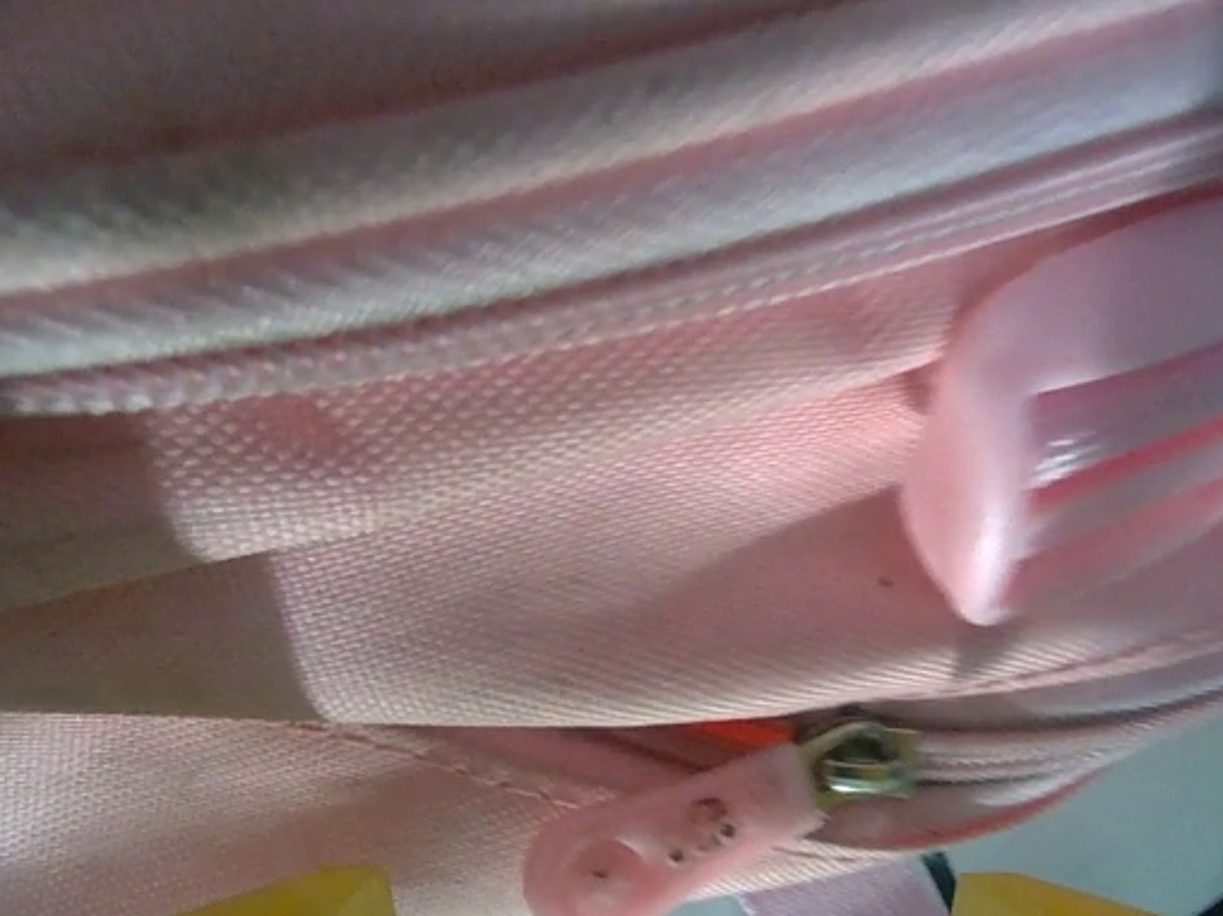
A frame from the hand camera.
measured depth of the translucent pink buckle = 69 millimetres
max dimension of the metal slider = 12 millimetres
